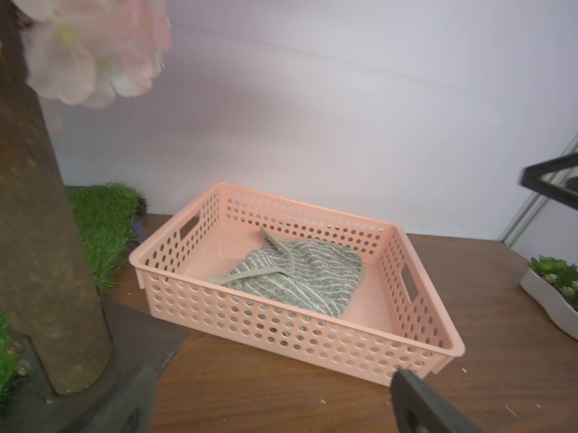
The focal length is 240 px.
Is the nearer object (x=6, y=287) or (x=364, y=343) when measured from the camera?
(x=6, y=287)

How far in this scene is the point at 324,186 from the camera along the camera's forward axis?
55.6 cm

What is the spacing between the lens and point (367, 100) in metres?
0.49

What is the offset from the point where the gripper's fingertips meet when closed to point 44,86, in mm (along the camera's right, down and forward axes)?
(-97, -106, 4)

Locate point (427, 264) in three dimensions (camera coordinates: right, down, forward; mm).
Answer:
(291, 96, 537)

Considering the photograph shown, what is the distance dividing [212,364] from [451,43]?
60.8 centimetres

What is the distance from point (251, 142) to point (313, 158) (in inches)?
5.25

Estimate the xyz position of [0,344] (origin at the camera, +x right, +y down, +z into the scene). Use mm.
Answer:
(-267, 110, 198)

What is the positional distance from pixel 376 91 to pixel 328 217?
0.789ft

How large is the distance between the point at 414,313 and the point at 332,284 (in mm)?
114

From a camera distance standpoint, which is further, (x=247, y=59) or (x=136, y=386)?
(x=247, y=59)

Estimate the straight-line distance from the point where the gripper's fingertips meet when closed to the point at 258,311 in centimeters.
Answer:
16.8

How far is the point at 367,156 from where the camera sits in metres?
0.54

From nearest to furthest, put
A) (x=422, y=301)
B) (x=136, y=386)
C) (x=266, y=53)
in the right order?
(x=136, y=386)
(x=422, y=301)
(x=266, y=53)

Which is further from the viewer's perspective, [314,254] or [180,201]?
[180,201]

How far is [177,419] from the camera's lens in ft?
0.68

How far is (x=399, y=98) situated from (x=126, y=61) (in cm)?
50.4

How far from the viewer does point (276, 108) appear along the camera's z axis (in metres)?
0.47

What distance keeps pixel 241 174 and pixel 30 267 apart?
400 mm

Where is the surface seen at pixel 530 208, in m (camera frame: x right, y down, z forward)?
(0.624, -0.020, 0.688)

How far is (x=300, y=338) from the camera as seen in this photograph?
0.892ft

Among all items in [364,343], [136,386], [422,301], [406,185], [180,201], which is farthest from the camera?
[406,185]

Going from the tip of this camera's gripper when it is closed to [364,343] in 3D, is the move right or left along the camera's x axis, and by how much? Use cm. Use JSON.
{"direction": "right", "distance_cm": 8.3}

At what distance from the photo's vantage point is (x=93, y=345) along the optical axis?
19.4 cm

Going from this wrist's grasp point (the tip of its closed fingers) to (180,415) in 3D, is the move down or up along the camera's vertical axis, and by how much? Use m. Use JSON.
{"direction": "down", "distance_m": 0.118}

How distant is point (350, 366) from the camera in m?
0.27

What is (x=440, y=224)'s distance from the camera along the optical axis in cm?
66.5
